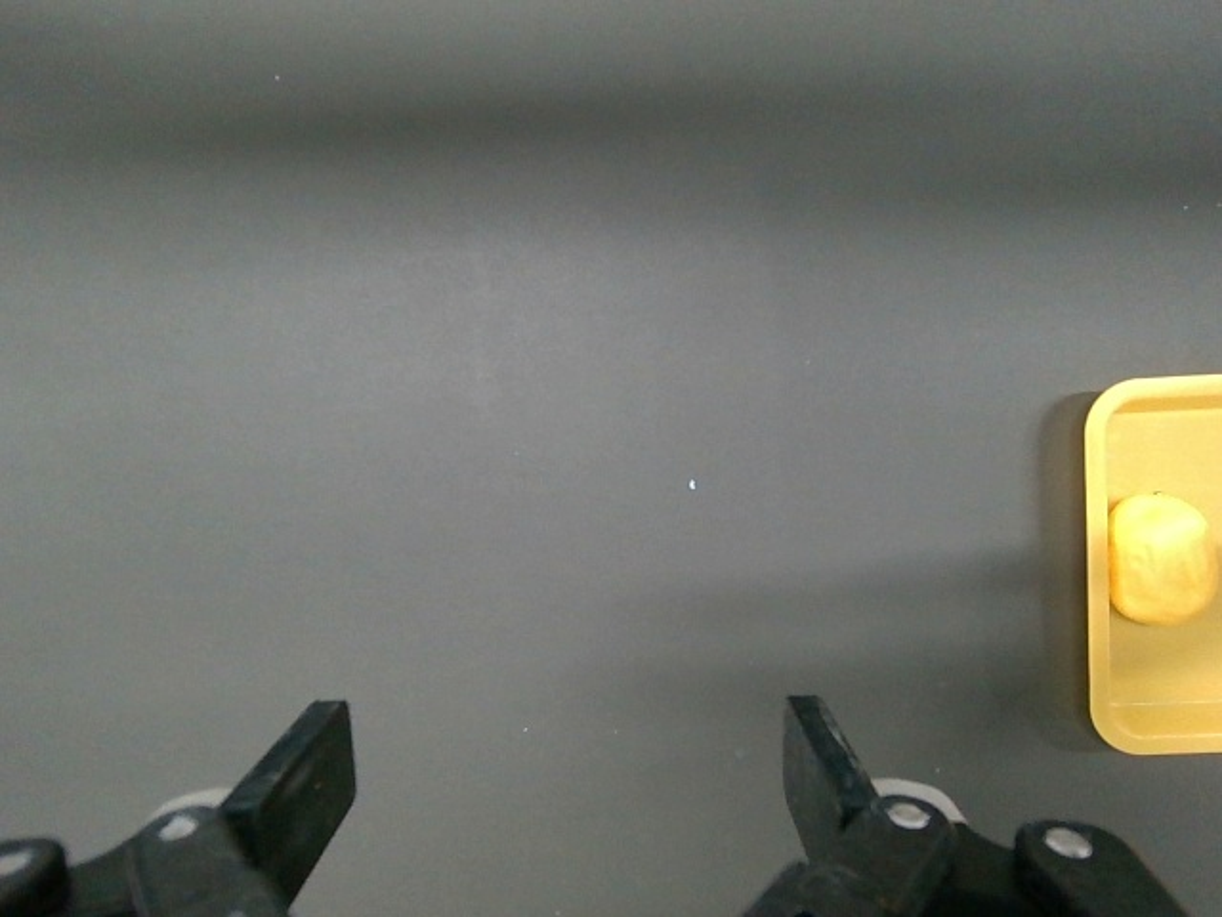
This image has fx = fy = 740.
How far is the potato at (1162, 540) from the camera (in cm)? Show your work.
True span ≈ 8.8 cm
Edge pixels: (1162, 493), (1162, 625)
Span in pixels = 625 - 493 = 132 px
Depth = focal length * true span / span in pixels = 740 * 8.8 / 132 = 49.3 cm
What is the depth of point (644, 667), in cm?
54.9
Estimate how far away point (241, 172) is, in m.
0.53
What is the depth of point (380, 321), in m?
0.54
